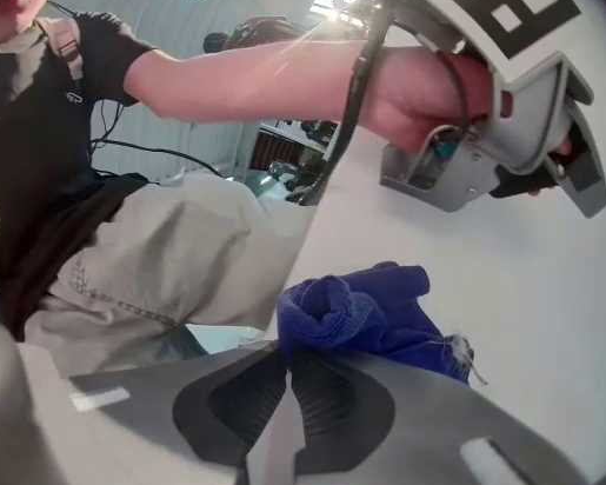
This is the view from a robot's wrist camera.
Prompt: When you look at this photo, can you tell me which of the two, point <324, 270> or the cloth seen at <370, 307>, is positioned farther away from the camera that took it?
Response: Point <324, 270>

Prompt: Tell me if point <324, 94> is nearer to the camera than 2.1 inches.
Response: No

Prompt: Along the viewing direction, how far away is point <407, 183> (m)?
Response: 0.113 meters

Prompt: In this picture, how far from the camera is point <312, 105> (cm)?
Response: 11.7 centimeters

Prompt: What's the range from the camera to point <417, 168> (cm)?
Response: 10.4 centimeters

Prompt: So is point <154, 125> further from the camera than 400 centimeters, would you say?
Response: No

